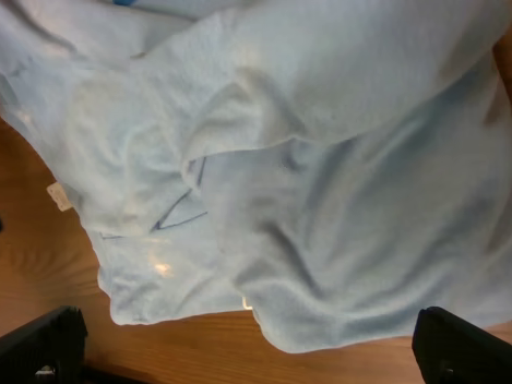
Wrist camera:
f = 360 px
(1) With x increasing rightward, is the step dx from the image centre to the small white tag at [57, 192] positive?
Solution: No.
(2) Suppose the small white tag at [57, 192] is slid to the left in the camera's view while the gripper stays still. Relative to the gripper, is the small white tag at [57, 192] moving away from it or toward it?
Solution: Away from it.
